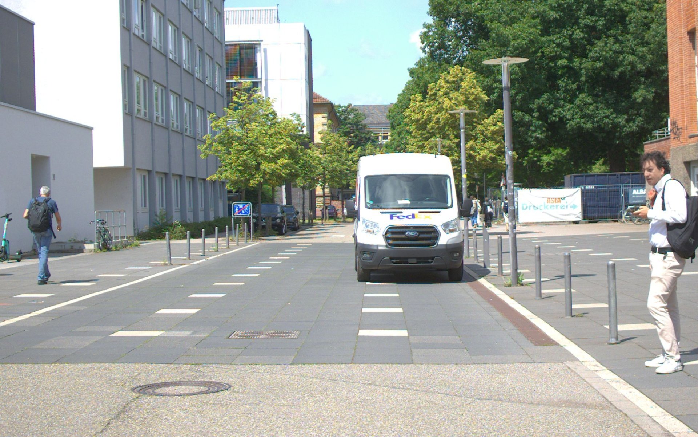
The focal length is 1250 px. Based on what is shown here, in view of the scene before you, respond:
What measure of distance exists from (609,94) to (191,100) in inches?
920

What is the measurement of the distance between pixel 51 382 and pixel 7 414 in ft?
4.74

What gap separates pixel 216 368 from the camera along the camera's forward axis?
1137 cm

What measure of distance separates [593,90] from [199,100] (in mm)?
22253

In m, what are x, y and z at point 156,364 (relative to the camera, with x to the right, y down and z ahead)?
(-1.75, 1.37, 11.47)

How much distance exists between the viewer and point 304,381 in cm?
1040

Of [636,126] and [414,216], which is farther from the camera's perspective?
[636,126]

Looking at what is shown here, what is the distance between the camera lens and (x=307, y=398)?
9.46m

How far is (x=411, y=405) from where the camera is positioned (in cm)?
924

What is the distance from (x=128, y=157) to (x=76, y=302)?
3385cm

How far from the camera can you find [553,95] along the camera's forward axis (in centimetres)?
6962

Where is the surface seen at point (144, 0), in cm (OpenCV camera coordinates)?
(-898, -943, 5541)

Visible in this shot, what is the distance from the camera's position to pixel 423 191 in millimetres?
24837

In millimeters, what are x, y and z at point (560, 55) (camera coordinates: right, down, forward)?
(12066, -8880, 70185)

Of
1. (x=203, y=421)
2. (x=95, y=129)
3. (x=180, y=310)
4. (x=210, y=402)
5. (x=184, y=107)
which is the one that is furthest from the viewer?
(x=184, y=107)

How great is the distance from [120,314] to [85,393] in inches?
272

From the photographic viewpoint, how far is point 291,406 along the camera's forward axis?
30.0 feet

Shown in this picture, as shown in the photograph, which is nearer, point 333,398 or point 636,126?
point 333,398

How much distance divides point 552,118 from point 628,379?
2393 inches

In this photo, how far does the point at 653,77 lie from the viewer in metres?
68.1

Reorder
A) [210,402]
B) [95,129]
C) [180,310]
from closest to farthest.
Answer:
[210,402] → [180,310] → [95,129]

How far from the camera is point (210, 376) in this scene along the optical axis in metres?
10.7

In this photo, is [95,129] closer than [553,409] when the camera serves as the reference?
No
